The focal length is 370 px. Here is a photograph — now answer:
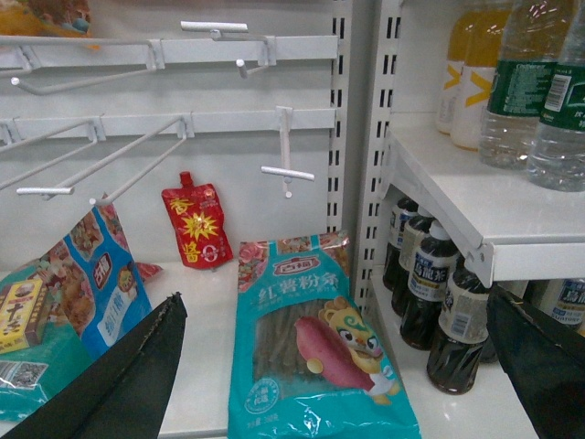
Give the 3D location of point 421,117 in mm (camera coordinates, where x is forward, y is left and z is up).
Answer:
(591, -197, 179)

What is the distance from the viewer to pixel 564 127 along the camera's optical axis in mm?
343

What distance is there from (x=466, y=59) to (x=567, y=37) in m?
0.127

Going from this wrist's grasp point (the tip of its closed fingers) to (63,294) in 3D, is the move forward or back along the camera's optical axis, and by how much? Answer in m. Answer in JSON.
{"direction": "forward", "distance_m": 0.222}

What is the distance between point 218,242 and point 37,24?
1.254ft

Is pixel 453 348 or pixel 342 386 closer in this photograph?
pixel 342 386

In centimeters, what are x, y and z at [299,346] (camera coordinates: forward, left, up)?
(44.8, 0.1, -14.4)

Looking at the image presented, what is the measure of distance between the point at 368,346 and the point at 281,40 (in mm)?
421

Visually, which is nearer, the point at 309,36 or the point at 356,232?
the point at 309,36

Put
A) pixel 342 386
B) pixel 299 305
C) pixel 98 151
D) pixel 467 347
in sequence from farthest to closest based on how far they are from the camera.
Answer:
pixel 98 151 > pixel 299 305 > pixel 467 347 > pixel 342 386

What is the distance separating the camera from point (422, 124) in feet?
1.954

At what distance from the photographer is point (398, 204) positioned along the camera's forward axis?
0.627 metres

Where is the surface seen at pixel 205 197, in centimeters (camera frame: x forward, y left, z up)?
(62.0, 15.9, 5.2)

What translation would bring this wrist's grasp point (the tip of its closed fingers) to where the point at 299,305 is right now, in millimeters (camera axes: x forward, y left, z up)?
(412, 9, -86)

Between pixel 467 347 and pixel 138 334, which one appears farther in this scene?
pixel 467 347

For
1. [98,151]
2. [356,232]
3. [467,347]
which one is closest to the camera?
[467,347]

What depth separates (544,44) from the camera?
1.167 ft

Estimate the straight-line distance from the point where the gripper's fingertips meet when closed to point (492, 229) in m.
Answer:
0.255

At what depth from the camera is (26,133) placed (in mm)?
534

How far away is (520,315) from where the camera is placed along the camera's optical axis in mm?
87

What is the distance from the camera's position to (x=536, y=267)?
11.46 inches

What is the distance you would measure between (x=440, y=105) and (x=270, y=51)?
0.258 metres

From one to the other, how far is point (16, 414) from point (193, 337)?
20.5 cm

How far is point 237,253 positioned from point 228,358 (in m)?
0.235

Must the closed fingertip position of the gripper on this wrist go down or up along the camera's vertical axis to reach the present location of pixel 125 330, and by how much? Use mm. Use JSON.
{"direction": "down", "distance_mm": 93}

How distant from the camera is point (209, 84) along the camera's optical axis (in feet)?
1.762

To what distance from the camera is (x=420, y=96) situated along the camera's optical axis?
0.576m
